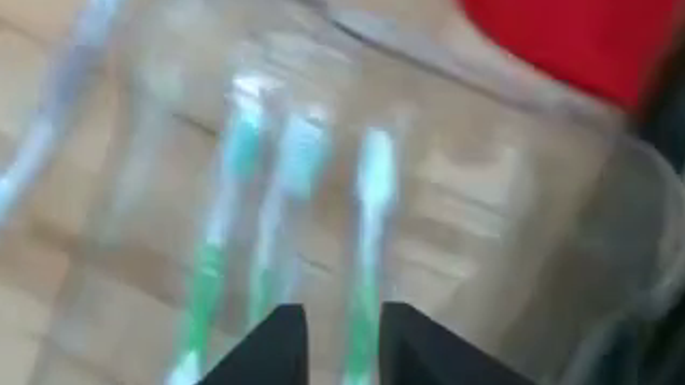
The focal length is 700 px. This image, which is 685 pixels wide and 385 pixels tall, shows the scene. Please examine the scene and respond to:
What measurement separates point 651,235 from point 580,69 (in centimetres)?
7.2

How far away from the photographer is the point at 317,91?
11.72 inches

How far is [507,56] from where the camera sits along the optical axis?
11.49 inches

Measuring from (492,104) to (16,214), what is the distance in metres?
0.218

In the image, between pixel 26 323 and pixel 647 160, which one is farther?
pixel 26 323

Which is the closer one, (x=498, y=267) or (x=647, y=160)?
(x=647, y=160)

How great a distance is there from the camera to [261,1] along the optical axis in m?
0.292

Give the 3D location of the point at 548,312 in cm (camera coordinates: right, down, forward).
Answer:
(8.9, 5.3, 31.0)

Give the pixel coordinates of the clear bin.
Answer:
(530, 183)

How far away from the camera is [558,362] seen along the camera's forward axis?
1.015ft

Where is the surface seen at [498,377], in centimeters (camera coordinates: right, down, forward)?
(1.7, 2.1, 8.0)

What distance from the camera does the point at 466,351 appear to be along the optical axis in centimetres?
8.8

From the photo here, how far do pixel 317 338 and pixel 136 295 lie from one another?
0.086 meters

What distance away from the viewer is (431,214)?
0.305m

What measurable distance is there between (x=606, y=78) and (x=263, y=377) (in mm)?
249

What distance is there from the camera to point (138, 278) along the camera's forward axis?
0.318 metres

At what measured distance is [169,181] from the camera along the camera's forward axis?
308mm

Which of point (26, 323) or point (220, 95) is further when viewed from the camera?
point (26, 323)
